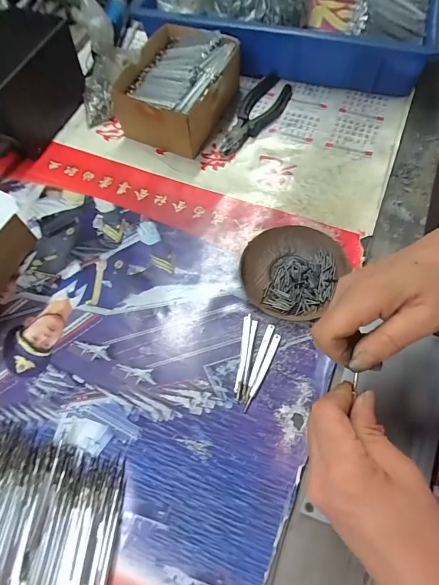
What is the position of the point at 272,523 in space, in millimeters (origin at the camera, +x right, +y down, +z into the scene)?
(46, 200, 307)

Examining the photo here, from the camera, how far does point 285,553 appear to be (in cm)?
29.6

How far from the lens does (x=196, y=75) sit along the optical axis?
0.453m

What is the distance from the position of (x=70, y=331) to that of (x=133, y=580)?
238mm

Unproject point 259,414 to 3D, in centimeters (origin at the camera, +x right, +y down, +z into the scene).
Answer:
(3.9, 11.9, 34.7)

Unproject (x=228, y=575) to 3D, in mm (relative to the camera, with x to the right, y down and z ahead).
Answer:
(7, 235, 294)

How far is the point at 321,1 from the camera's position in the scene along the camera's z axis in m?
0.623

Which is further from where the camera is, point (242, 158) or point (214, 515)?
point (242, 158)

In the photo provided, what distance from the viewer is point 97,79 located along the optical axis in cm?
51.0

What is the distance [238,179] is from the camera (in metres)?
0.467

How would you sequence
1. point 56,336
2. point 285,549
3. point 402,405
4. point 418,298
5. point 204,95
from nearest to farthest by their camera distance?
1. point 418,298
2. point 285,549
3. point 402,405
4. point 56,336
5. point 204,95

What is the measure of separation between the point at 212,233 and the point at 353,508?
318mm

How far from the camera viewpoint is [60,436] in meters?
0.345

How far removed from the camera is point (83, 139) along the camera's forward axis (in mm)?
505

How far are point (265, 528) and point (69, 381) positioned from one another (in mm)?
234

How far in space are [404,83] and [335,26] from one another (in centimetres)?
20.8

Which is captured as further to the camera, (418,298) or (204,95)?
(204,95)

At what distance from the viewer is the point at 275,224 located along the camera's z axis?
0.435m

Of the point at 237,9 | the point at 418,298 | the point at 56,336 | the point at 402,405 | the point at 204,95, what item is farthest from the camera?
the point at 237,9

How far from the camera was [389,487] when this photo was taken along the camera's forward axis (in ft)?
0.663

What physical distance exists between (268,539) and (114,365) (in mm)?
215

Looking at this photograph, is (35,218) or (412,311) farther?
(35,218)

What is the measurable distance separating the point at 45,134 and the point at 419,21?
1.805 ft
